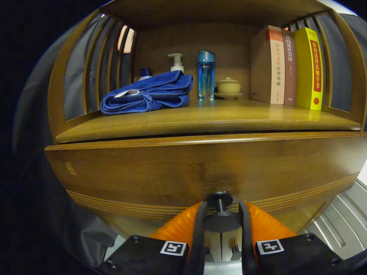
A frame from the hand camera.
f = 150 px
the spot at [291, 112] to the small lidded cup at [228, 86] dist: 236mm.
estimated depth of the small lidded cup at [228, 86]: 382mm.
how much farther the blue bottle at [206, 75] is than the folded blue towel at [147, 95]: 166mm.
